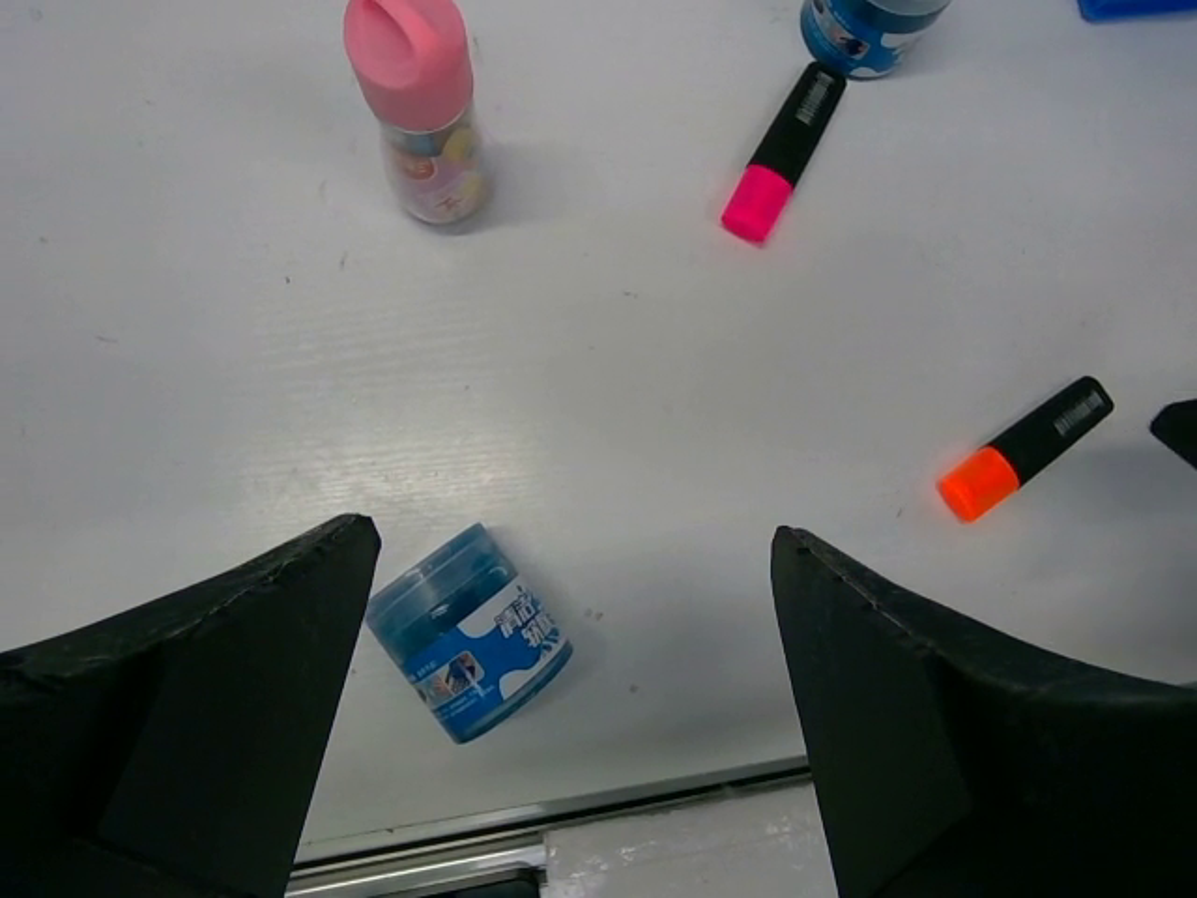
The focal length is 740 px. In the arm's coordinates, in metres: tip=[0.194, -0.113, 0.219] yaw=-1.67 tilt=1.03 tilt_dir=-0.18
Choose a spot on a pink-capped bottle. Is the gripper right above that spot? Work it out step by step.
Pink-capped bottle: at (404, 45)
Where the gripper would land: (532, 549)
Error right in the picture ≈ -0.049 m
Error up in the picture ≈ 0.164 m
Picture right, in the arm's axes = (cos(yaw), sin(yaw)) = (cos(-1.67), sin(-1.67)) = (-0.099, -0.995)
Picture up, in the arm's axes = (-sin(yaw), cos(yaw)) = (0.995, -0.099)
Move = error right · picture right + error up · picture up = -0.049 · (-0.099, -0.995) + 0.164 · (0.995, -0.099) = (0.168, 0.033) m
New position = tip + move = (0.194, -0.113) + (0.168, 0.033) = (0.362, -0.080) m
Length of the move = √(0.168² + 0.033²) = 0.171 m
Lined up (within 0.02 m)? 0.171 ≥ 0.02, so no
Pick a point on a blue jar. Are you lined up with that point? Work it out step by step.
Blue jar: at (459, 622)
Where the gripper would land: (532, 549)
Error right in the picture ≈ -0.030 m
Error up in the picture ≈ -0.029 m
Picture right, in the arm's axes = (cos(yaw), sin(yaw)) = (cos(-1.67), sin(-1.67)) = (-0.099, -0.995)
Picture up, in the arm's axes = (-sin(yaw), cos(yaw)) = (0.995, -0.099)
Move = error right · picture right + error up · picture up = -0.030 · (-0.099, -0.995) + (-0.029) · (0.995, -0.099) = (-0.026, 0.033) m
New position = tip + move = (0.194, -0.113) + (-0.026, 0.033) = (0.168, -0.080) m
Length of the move = √((-0.026)² + 0.033²) = 0.042 m
Lined up (within 0.02 m)? 0.042 ≥ 0.02, so no
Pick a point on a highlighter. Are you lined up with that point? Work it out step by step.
Highlighter: at (999, 468)
Where the gripper would land: (532, 549)
Error right in the picture ≈ 0.231 m
Error up in the picture ≈ 0.041 m
Picture right, in the arm's axes = (cos(yaw), sin(yaw)) = (cos(-1.67), sin(-1.67)) = (-0.099, -0.995)
Picture up, in the arm's axes = (-sin(yaw), cos(yaw)) = (0.995, -0.099)
Move = error right · picture right + error up · picture up = 0.231 · (-0.099, -0.995) + 0.041 · (0.995, -0.099) = (0.018, -0.234) m
New position = tip + move = (0.194, -0.113) + (0.018, -0.234) = (0.212, -0.347) m
Length of the move = √(0.018² + (-0.234)²) = 0.235 m
Lined up (within 0.02 m)? 0.235 ≥ 0.02, so no
